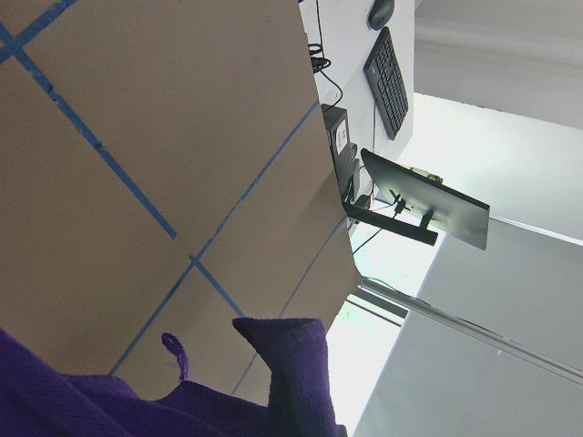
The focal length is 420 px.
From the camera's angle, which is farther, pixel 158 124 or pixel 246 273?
pixel 246 273

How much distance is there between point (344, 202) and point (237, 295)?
56.5 cm

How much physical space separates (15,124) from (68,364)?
313mm

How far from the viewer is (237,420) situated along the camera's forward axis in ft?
0.746

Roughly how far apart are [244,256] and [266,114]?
27.0 cm

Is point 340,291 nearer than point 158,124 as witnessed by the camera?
No

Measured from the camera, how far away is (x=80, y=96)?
436mm

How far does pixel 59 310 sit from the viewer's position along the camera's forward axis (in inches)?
19.83

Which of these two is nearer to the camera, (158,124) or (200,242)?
(158,124)

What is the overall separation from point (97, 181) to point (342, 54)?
766 mm

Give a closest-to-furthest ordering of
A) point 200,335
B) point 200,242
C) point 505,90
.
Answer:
point 200,242, point 200,335, point 505,90

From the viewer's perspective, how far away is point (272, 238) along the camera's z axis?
879mm

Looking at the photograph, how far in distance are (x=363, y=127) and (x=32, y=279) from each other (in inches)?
41.53

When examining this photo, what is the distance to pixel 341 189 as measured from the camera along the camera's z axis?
3.992 ft

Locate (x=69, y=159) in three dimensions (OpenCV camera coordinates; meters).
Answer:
(-0.237, -0.065, 0.451)

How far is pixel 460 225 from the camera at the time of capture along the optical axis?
1.093 m

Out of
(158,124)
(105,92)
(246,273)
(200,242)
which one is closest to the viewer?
(105,92)

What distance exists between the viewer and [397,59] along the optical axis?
1370 mm

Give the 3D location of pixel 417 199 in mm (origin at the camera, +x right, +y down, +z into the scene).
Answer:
(326, -55, 1099)

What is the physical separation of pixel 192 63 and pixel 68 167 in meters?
0.205

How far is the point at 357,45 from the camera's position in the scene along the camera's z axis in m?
1.105

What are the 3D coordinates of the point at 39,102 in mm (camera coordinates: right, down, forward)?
(-242, -114, 405)

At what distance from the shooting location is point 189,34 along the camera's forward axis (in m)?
0.525
